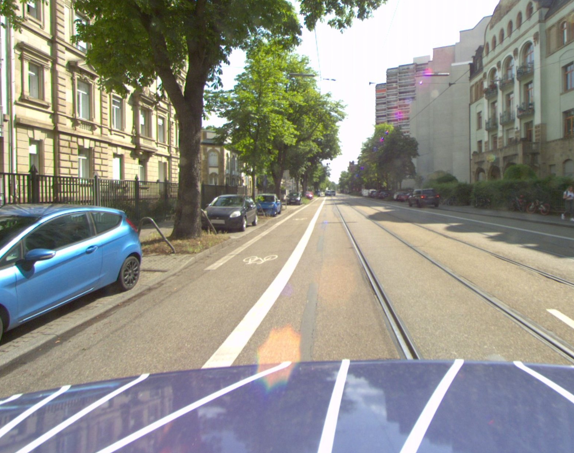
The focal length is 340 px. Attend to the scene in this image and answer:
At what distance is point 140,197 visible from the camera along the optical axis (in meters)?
16.2

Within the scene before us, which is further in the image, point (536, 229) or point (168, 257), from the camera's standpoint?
point (536, 229)

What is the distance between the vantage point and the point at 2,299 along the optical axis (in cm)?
412

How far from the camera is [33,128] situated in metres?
18.1

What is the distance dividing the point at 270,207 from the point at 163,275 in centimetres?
1404

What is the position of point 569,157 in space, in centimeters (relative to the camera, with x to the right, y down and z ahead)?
(2083, -492, 2102)

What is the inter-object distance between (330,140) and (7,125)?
130 ft

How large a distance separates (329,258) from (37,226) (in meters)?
5.38

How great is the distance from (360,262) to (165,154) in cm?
2664

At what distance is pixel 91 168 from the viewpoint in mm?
22041

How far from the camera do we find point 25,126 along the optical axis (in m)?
17.8

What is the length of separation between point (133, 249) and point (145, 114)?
970 inches

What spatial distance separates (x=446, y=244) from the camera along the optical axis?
9285 millimetres

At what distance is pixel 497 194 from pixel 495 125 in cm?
1438

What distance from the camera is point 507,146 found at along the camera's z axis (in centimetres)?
2569

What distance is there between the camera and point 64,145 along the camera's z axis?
1986 cm

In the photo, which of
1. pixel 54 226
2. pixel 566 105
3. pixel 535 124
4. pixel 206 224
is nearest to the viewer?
pixel 54 226

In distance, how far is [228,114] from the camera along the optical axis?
60.1ft

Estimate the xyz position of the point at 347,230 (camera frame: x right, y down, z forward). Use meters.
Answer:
(2.58, 0.17, 13.67)

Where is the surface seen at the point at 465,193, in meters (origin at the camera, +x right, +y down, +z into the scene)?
(16.25, -2.92, 27.72)

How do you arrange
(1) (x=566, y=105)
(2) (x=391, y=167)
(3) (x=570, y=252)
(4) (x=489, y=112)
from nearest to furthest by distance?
(3) (x=570, y=252) < (1) (x=566, y=105) < (4) (x=489, y=112) < (2) (x=391, y=167)

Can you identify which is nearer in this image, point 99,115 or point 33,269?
point 33,269

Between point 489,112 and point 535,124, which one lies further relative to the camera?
point 489,112
